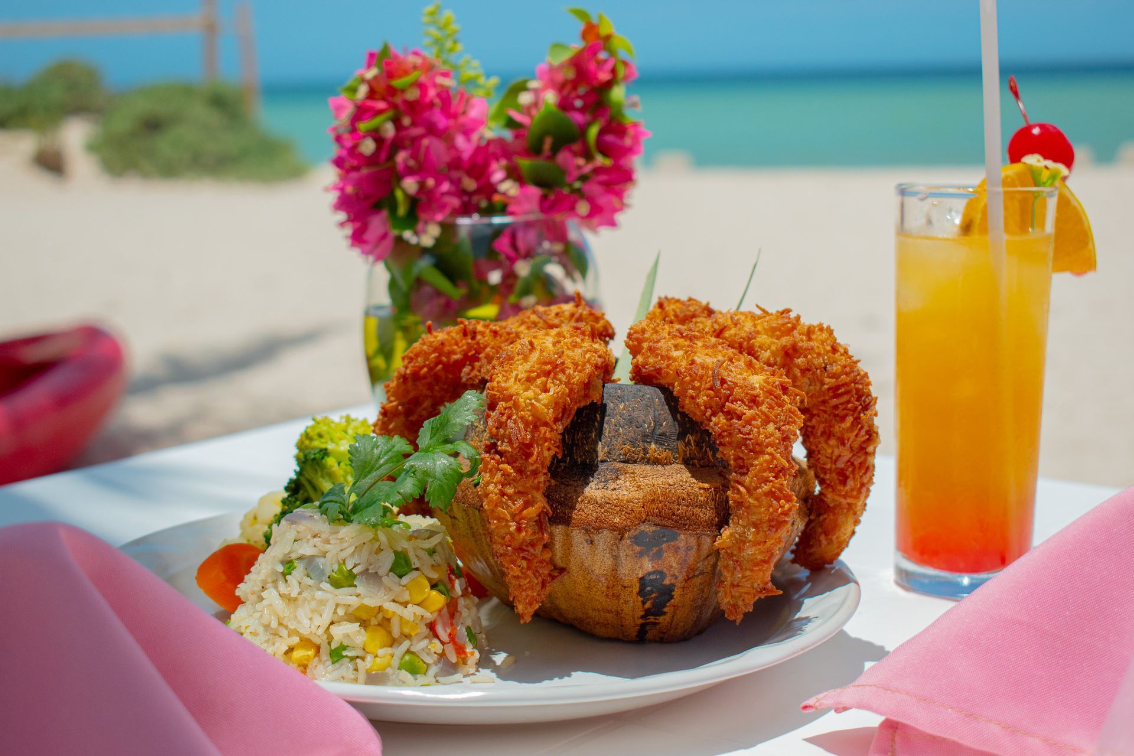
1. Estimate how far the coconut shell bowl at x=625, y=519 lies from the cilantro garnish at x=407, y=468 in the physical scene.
About 7.7 cm.
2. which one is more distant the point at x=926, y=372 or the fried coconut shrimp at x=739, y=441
The point at x=926, y=372.
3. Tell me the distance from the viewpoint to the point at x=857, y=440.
About 58.7 cm.
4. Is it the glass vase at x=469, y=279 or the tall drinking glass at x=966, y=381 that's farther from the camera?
The glass vase.
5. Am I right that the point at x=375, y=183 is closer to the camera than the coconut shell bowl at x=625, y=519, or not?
No.
